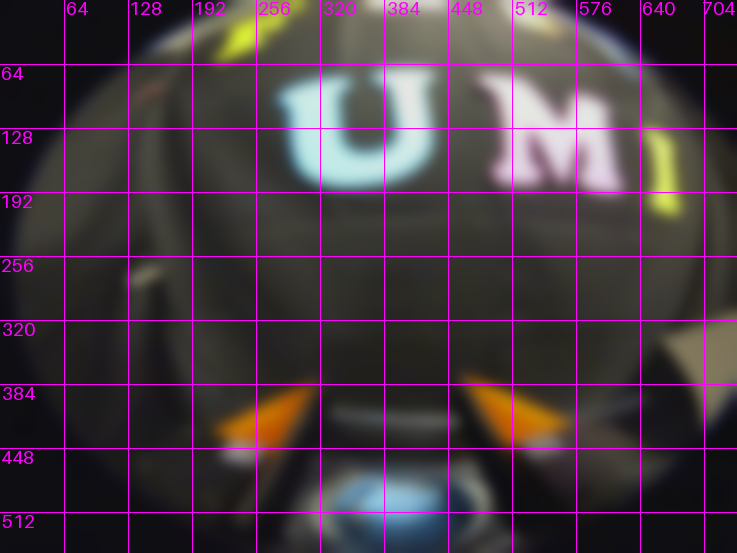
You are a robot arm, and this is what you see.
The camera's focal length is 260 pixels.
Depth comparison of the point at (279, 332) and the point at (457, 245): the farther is the point at (279, 332).
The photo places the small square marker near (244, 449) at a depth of 0.067m.
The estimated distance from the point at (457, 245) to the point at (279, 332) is 0.496m.
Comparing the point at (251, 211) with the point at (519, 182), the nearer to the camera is the point at (519, 182).
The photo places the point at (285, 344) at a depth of 0.647m.
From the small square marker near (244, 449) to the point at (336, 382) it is 0.672m.
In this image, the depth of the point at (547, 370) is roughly 0.557m.
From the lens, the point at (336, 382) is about 0.679m away.
